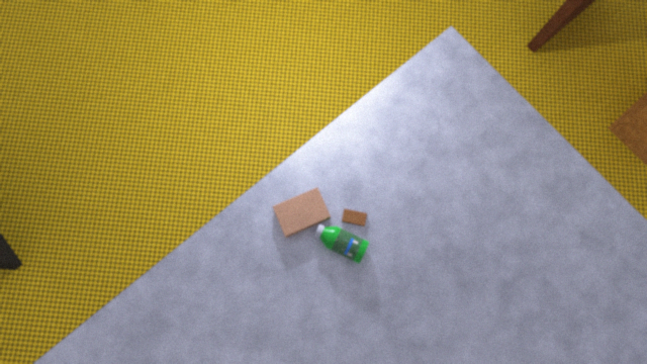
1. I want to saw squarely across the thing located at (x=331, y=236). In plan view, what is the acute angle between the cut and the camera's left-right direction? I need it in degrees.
69
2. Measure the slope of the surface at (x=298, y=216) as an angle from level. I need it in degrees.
0
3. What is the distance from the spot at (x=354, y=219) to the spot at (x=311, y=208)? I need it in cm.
10.4
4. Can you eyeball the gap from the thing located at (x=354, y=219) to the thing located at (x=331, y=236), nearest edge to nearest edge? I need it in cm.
2.0
